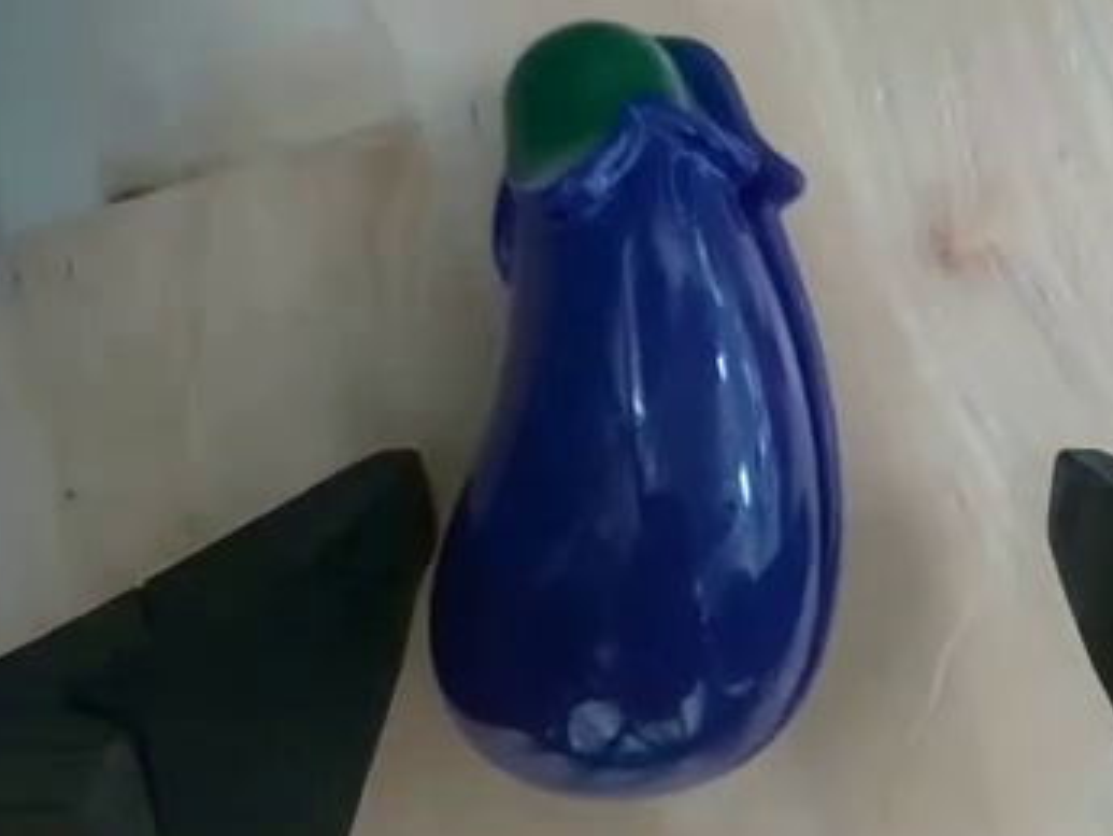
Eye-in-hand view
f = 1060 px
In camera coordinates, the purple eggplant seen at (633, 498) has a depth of 3 in.
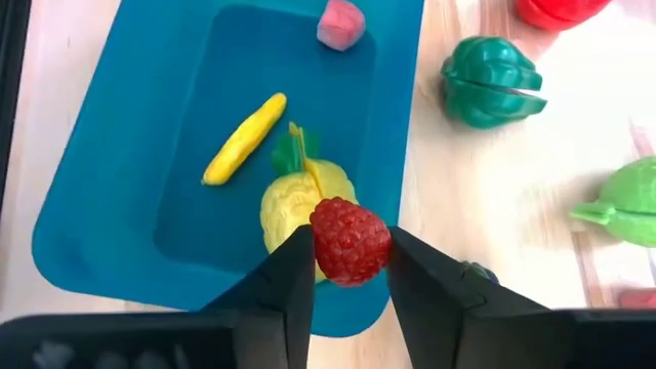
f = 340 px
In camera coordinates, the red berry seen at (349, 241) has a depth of 4 in.
